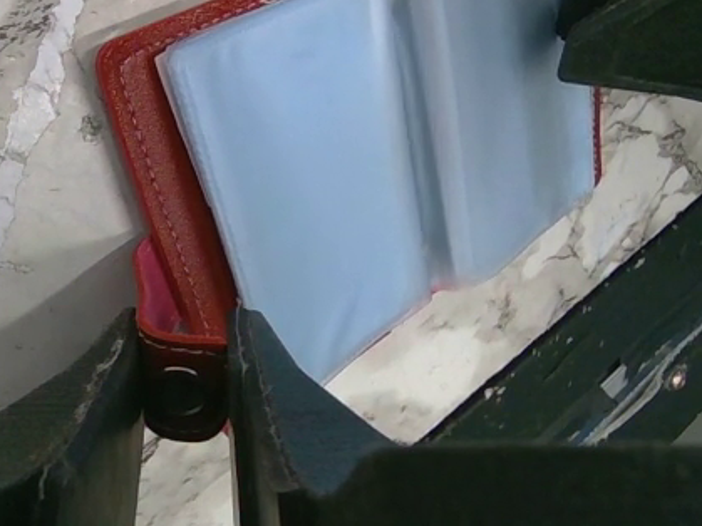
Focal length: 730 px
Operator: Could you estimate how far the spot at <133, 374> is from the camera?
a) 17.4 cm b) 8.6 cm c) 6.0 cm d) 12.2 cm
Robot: d) 12.2 cm
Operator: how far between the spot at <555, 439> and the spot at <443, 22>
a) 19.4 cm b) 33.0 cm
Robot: a) 19.4 cm
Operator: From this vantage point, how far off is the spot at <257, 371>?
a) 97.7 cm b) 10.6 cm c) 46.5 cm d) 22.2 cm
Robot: b) 10.6 cm
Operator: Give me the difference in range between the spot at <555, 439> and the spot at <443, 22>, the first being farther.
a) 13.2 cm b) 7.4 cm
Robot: a) 13.2 cm
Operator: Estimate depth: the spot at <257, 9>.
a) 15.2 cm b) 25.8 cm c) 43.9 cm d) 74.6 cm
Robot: a) 15.2 cm
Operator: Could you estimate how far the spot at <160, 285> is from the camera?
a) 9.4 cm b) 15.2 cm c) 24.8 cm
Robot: b) 15.2 cm
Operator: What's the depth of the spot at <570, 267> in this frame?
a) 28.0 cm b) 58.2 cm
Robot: a) 28.0 cm
